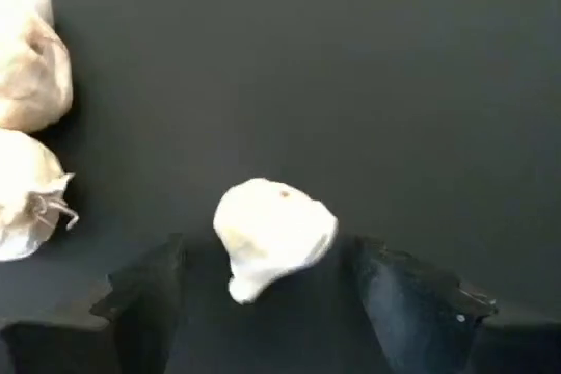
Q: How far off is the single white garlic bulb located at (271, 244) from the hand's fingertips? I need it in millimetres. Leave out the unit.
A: 18
